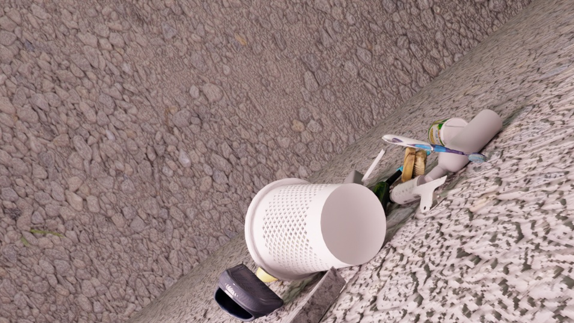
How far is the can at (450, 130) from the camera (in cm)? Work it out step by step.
Edges: (458, 117), (433, 143)
Actual size across the line of sight ~ 7.9 cm
Size in pixels = sqrt((458 - 433)**2 + (143 - 117)**2) = 36 px
Focal length ~ 550 px
Distance from the camera = focal length * actual size / size in pixels = 550 * 7.9 / 36 = 120.7 cm
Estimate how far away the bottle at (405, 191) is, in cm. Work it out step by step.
Edges: (389, 196), (426, 182)
Actual size across the line of sight ~ 7.5 cm
Size in pixels = sqrt((426 - 389)**2 + (196 - 182)**2) = 40 px
Distance from the camera = focal length * actual size / size in pixels = 550 * 7.5 / 40 = 103.1 cm
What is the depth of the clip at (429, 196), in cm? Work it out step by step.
Edges: (412, 191), (446, 178)
Actual size across the line of sight ~ 6.1 cm
Size in pixels = sqrt((446 - 412)**2 + (191 - 178)**2) = 36 px
Distance from the camera = focal length * actual size / size in pixels = 550 * 6.1 / 36 = 93.2 cm
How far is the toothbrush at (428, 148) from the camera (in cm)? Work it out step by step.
Edges: (382, 137), (486, 160)
Actual size across the line of sight ~ 18.8 cm
Size in pixels = sqrt((486 - 382)**2 + (160 - 137)**2) = 107 px
Distance from the camera = focal length * actual size / size in pixels = 550 * 18.8 / 107 = 96.6 cm
